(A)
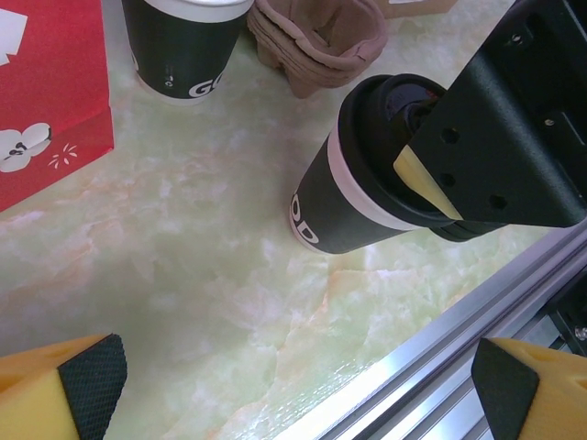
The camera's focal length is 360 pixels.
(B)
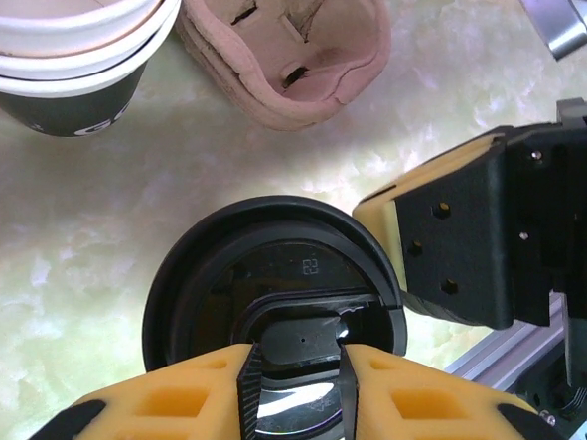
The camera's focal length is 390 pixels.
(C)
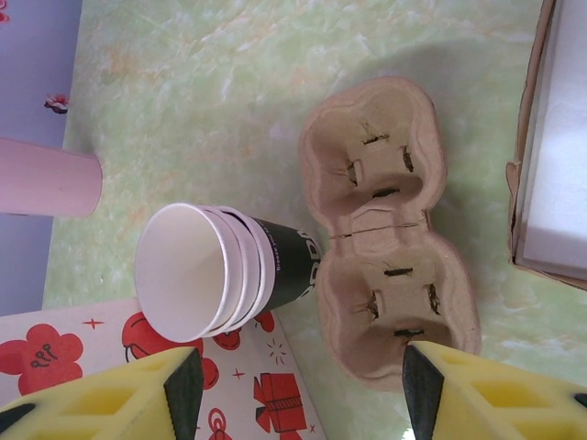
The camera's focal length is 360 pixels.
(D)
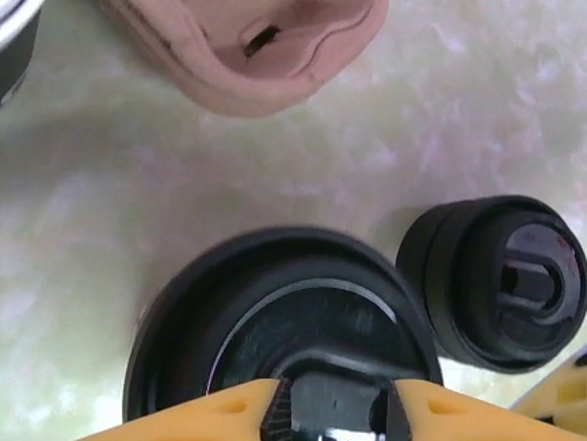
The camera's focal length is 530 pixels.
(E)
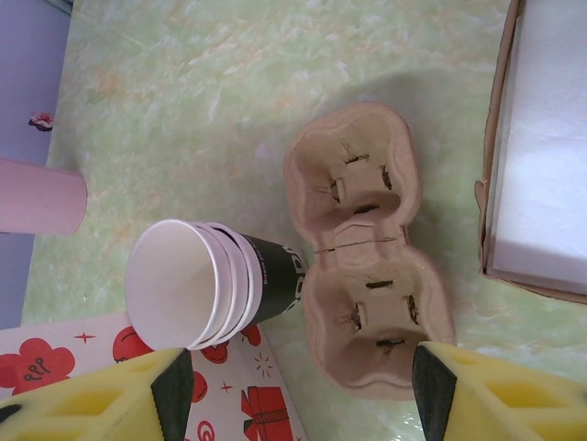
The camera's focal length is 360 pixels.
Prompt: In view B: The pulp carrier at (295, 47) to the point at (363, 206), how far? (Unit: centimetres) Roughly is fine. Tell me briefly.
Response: Roughly 14 centimeters in a straight line.

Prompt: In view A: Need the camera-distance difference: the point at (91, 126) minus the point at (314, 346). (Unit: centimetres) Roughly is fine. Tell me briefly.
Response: Around -4 centimeters, I think.

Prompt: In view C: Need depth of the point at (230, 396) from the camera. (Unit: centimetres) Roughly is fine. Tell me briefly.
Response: Estimated at 26 centimeters.

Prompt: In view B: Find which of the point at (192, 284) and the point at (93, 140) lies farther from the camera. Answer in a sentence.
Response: I think the point at (93, 140).

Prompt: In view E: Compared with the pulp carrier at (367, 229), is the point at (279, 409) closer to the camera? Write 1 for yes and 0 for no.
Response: 0

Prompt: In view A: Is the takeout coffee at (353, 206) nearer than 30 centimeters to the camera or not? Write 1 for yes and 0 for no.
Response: 1

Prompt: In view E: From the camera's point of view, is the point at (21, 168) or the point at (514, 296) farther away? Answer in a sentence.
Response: The point at (21, 168) is the farther one.

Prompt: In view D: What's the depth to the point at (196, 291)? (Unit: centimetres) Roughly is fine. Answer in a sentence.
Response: I'd estimate 13 centimeters.

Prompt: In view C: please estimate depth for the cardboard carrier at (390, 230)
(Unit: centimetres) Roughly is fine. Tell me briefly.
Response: Roughly 24 centimeters.

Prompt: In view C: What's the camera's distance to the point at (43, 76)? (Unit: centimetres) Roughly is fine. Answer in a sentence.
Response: The camera is 65 centimeters from the point at (43, 76).

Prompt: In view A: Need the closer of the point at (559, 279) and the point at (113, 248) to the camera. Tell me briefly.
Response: Closer: the point at (113, 248)

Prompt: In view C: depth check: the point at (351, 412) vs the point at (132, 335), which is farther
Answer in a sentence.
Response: The farther one is the point at (351, 412).

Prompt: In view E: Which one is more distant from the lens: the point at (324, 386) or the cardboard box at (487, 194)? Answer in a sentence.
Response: The point at (324, 386) is further.

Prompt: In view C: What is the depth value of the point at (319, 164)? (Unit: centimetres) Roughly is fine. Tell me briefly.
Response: Around 28 centimeters.

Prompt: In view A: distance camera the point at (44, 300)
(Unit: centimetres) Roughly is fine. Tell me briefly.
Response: 21 centimeters, roughly.

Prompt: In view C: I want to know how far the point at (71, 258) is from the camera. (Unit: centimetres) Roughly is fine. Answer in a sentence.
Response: It's about 59 centimeters away.

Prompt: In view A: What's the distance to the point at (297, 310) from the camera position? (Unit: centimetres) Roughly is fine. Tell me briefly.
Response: Somewhere near 26 centimeters.

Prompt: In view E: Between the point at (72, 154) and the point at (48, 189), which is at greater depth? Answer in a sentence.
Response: The point at (72, 154) sits farther back.

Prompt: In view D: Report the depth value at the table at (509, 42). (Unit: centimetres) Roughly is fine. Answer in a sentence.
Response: I'd estimate 33 centimeters.

